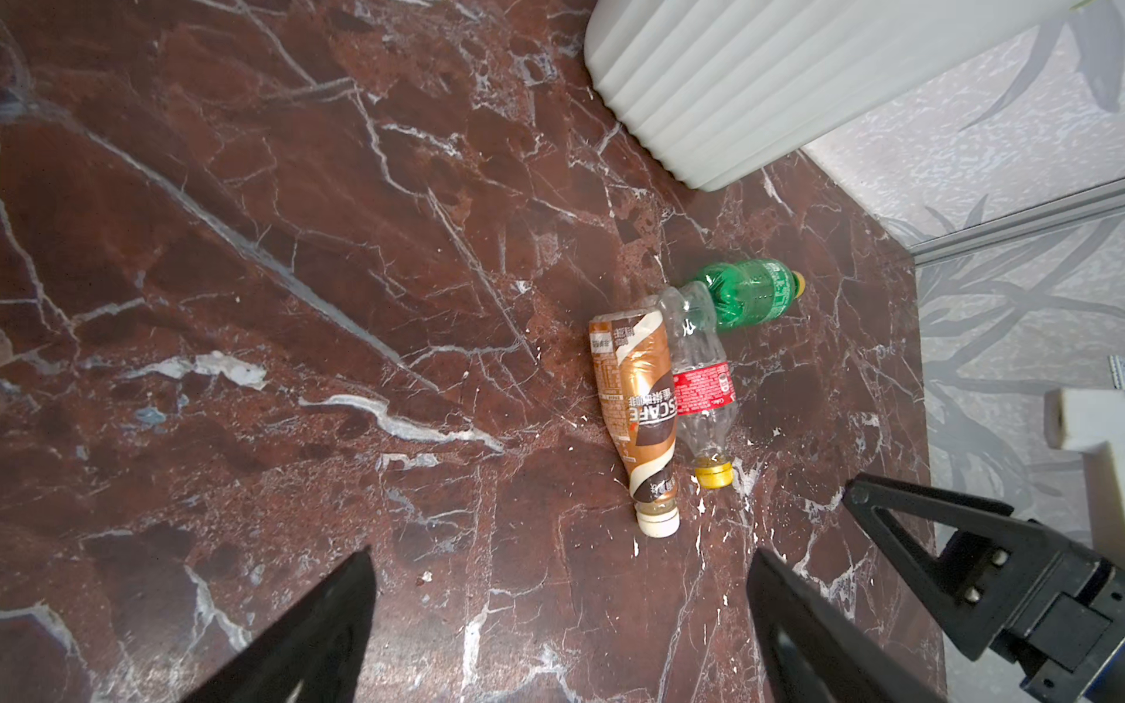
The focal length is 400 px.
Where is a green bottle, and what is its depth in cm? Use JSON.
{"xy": [756, 289], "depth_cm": 36.3}
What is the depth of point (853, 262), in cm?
60.4
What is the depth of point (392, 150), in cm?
27.4
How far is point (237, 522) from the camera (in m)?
0.20
